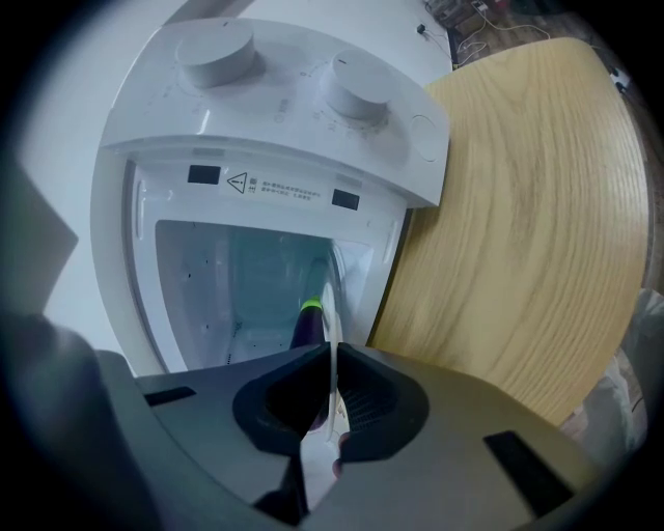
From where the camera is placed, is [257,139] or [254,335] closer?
[257,139]

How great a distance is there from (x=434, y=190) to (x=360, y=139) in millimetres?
72

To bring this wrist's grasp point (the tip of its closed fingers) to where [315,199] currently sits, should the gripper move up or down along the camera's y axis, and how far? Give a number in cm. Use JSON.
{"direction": "up", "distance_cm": 10.2}

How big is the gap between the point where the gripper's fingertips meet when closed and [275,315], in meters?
0.338

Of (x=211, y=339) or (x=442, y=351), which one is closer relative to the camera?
(x=442, y=351)

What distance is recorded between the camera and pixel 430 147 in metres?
0.090

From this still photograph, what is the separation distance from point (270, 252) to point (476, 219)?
36.3 centimetres

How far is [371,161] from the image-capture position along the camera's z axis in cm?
8.2

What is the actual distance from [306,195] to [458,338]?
0.541 ft

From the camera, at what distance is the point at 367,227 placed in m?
0.133

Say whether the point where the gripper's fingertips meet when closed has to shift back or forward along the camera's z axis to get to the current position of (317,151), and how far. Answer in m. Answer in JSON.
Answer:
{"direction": "back", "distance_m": 0.035}

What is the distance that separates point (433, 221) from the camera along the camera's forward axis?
13.4 centimetres

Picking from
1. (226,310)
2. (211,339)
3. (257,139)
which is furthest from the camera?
(226,310)

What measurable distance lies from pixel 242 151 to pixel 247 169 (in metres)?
0.016

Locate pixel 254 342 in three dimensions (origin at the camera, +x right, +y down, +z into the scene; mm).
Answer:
(-196, 192, 338)

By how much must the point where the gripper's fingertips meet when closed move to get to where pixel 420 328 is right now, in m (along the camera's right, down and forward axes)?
(0.093, 0.010, 0.032)

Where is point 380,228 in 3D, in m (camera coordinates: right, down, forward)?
(0.042, -0.033, 0.138)

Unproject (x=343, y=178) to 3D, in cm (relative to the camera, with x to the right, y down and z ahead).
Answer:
(0.7, -6.7, 11.3)

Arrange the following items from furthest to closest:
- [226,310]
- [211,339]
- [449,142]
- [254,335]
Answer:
[254,335], [226,310], [211,339], [449,142]

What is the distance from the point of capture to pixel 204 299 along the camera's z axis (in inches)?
8.91

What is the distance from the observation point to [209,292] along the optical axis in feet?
0.800

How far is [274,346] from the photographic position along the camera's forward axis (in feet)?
1.137

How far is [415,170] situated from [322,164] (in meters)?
0.066

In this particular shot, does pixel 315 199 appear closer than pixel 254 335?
Yes

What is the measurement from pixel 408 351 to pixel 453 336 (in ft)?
0.189

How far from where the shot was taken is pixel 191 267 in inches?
6.92

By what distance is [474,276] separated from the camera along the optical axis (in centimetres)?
9.6
